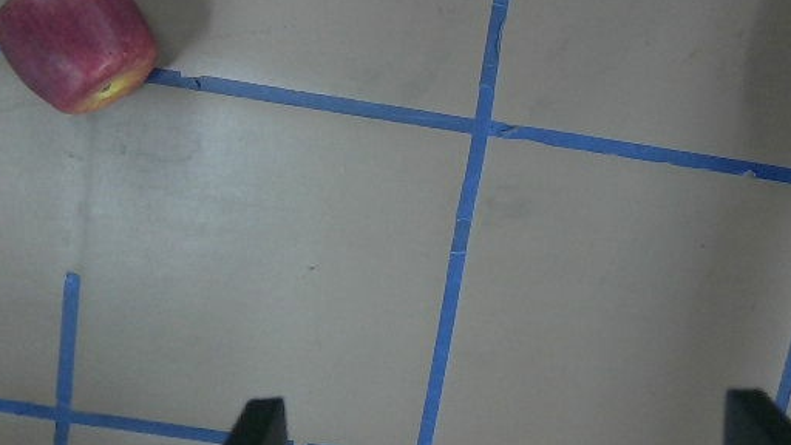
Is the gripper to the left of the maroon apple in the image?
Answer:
no
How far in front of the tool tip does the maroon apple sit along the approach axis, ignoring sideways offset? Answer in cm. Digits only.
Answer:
23.7
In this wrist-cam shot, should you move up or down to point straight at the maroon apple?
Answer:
up
